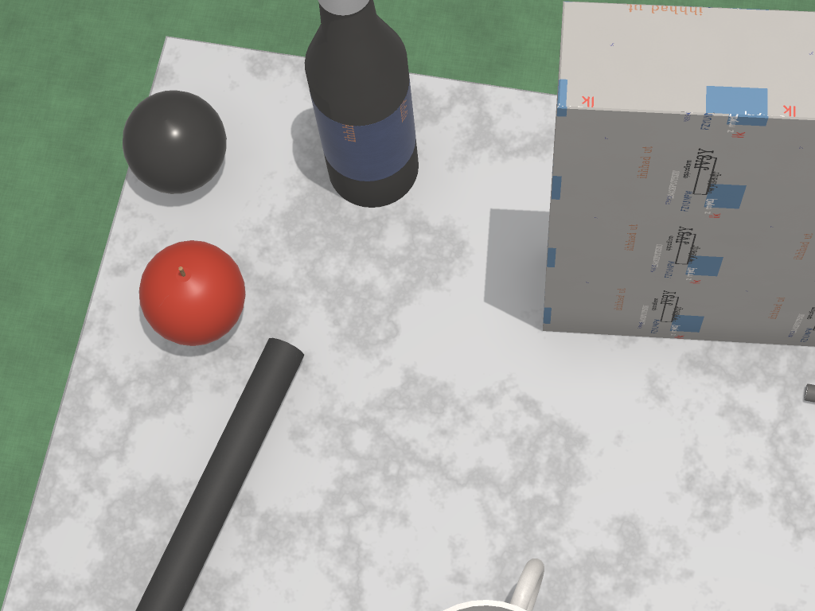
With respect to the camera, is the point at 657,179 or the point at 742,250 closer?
the point at 657,179

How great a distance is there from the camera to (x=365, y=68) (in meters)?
0.921

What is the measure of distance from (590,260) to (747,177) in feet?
0.447

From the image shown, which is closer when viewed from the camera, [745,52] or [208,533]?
[745,52]

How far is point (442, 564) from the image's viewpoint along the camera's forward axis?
98.3cm

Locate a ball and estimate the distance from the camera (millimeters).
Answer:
(174, 142), 1025 millimeters

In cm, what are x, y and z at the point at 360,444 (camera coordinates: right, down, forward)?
(-2.9, 8.6, 101.3)

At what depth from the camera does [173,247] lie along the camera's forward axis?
1.011 metres

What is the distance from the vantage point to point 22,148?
6.661ft

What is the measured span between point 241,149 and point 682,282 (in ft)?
1.054

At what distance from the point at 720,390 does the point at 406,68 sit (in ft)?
0.914

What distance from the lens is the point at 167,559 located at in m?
0.968

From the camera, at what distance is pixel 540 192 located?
106.8 cm

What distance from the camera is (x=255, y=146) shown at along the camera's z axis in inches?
42.96

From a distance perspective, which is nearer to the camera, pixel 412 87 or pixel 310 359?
pixel 310 359

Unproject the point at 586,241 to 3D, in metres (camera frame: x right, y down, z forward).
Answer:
(0.098, -0.035, 0.896)

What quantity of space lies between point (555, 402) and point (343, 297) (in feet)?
0.497

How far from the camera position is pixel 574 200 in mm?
848
